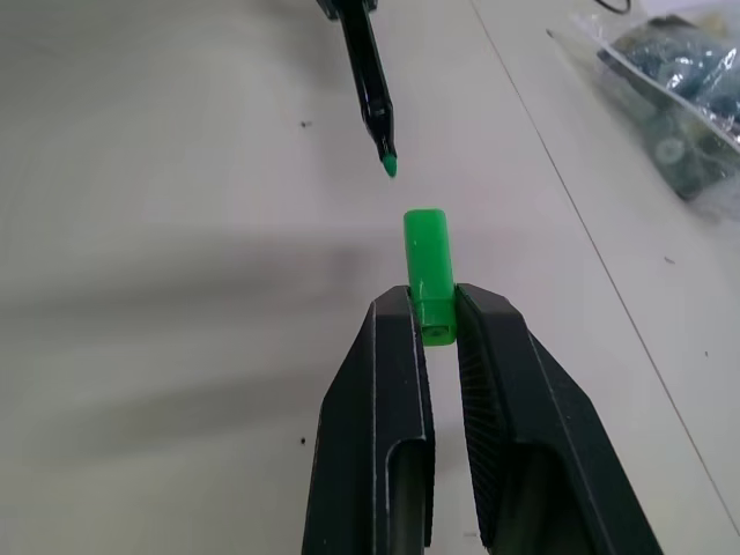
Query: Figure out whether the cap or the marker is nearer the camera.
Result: The cap.
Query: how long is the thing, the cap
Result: Approximately 0.032 m.
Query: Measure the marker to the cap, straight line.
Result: Approximately 0.109 m.
